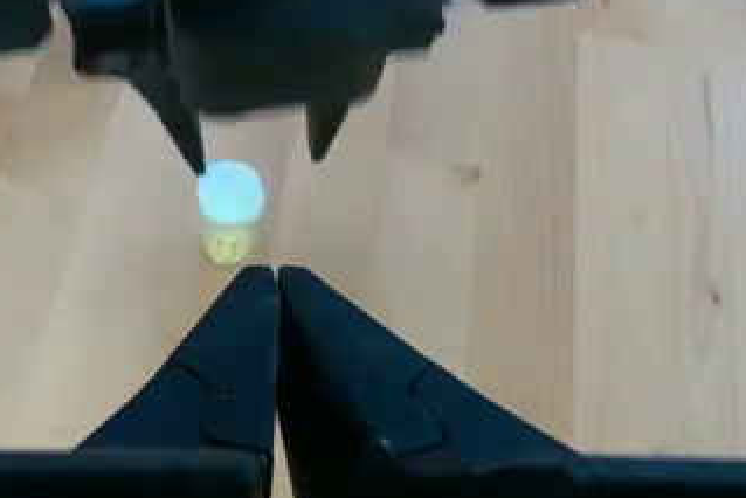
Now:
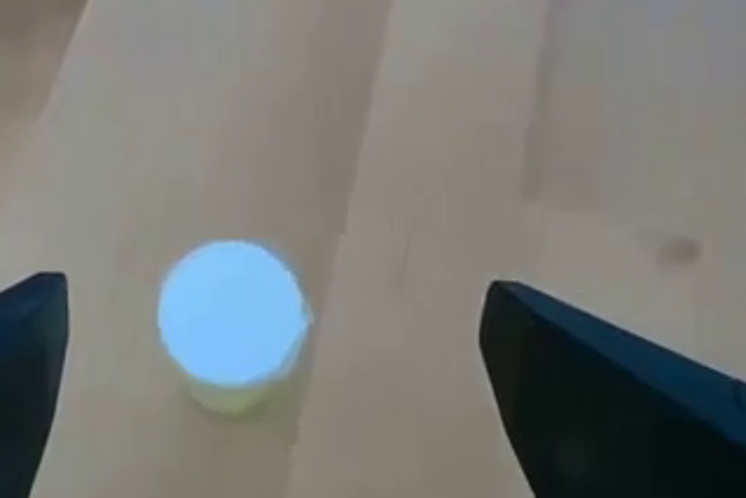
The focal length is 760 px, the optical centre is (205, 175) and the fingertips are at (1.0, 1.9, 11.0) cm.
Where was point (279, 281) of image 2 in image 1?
[254, 171]
